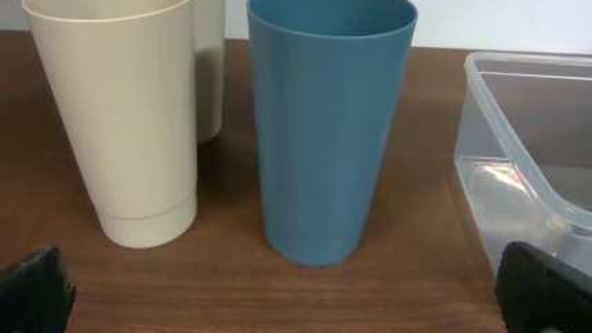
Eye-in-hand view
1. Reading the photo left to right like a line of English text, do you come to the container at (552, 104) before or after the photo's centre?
after
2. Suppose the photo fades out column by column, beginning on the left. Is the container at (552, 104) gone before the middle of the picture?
no
